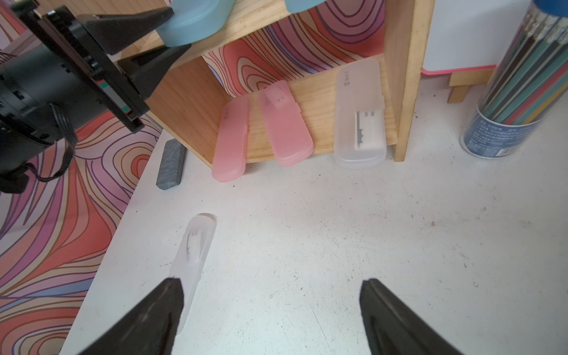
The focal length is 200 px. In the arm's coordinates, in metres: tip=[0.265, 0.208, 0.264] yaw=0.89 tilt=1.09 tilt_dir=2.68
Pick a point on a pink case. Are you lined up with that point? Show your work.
Pink case: at (287, 130)
Where the gripper would land if lowered vertically: (344, 309)
Offset right in the picture ≈ -0.046 m
Offset up in the picture ≈ 0.278 m
Picture right, in the arm's axes = (cos(yaw), sin(yaw)) = (cos(0.89), sin(0.89)) = (0.629, 0.777)
Picture up, in the arm's axes = (-sin(yaw), cos(yaw)) = (-0.777, 0.629)
Move = offset right × picture right + offset up × picture up = -0.046 × (0.629, 0.777) + 0.278 × (-0.777, 0.629) = (-0.245, 0.139) m
Target = tip + move = (0.265, 0.208) + (-0.245, 0.139) = (0.020, 0.347) m
Length of the move = √((-0.245)² + 0.139²) = 0.282 m
Lined up (within 0.02 m)? 0.282 ≥ 0.02, so no
